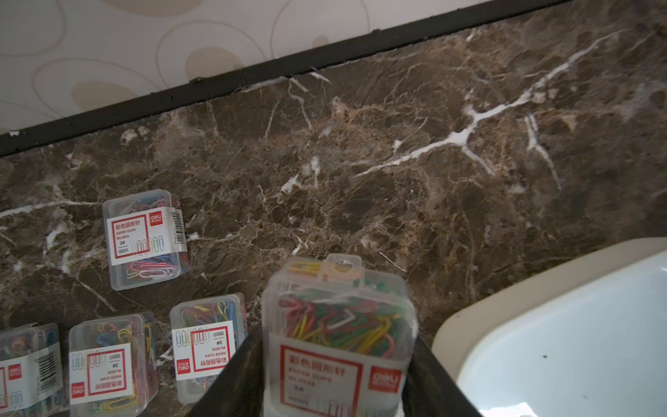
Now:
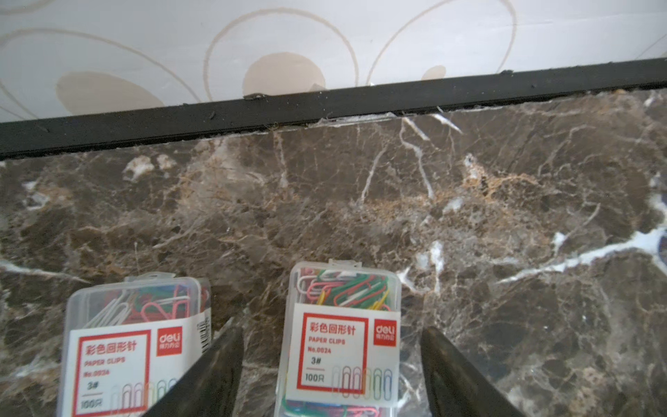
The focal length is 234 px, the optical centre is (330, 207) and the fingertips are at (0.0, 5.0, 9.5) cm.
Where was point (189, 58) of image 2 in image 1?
[145, 61]
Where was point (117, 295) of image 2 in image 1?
[128, 205]
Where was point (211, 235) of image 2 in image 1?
[176, 170]
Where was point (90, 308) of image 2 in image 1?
[114, 211]
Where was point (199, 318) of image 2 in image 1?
[172, 209]
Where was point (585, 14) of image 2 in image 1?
out of view
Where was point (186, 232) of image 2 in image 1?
[162, 170]
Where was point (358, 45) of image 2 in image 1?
[252, 33]
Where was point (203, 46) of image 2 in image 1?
[151, 53]
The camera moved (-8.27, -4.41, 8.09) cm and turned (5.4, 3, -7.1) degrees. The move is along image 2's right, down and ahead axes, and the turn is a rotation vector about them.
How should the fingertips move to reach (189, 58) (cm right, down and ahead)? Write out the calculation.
Match in image 1: (145, 61)
Lens distortion: small, but non-square pixels can throw off triangulation
Depth by eye: about 13.4 cm
Right of the camera: about -8.1 cm
Down from the camera: about -8.0 cm
From the fingertips = (right, down, depth) - fingertips = (-8.1, -8.0, 13.4) - (0.0, 5.0, 9.5) = (-8.1, -13.0, 3.9) cm
Between the fingers? no
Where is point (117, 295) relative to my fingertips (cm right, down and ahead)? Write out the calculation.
Match in image 1: (128, 205)
Lens distortion: small
Corrected for the turn = (128, 205) rotated by (-5.4, -3, 7.1) degrees = (106, 201)
Shift in y = 201 - 295 = -94 px
Pixels from centre = 201 - 207 = -6 px
Depth = (focal length * move down - pixels from centre * move ahead) / shift = (234 * (-4.41) - (-6) * 8.09) / (-94) = (-1031.94 - (-48.54)) / (-94) = -983.4 / (-94) = 10.5 cm
Right of the camera: about -9.6 cm
Down from the camera: about 3.7 cm
From the fingertips = (right, down, depth) - fingertips = (-9.6, 3.7, 10.5) - (0.0, 5.0, 9.5) = (-9.6, -1.3, 1.0) cm
Between the fingers? no
